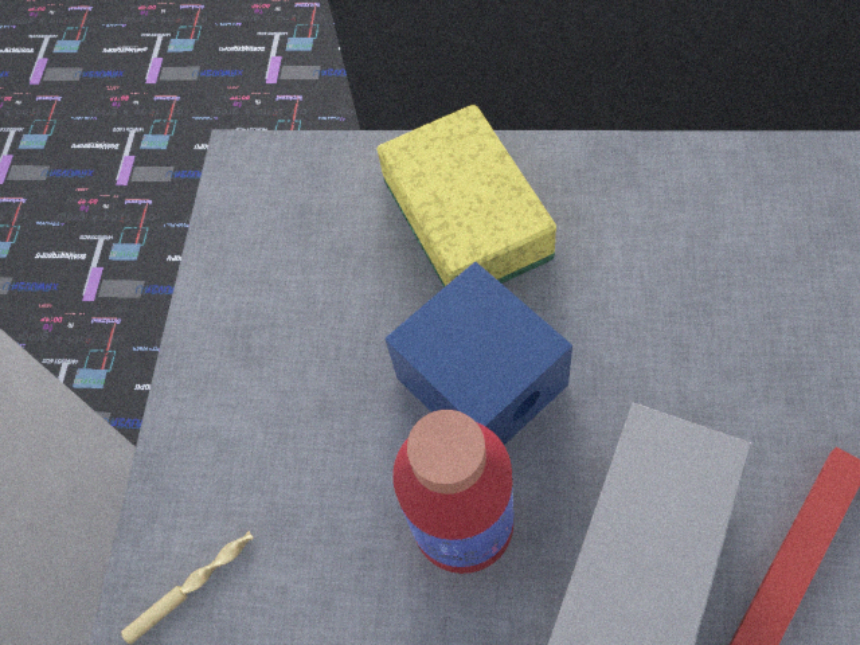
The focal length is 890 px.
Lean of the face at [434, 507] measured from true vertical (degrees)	28
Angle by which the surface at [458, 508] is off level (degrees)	62
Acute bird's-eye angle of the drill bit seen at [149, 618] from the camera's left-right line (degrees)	41
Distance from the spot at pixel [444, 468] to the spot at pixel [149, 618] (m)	0.185
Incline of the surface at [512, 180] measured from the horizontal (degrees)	1
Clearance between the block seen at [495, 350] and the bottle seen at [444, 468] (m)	0.006
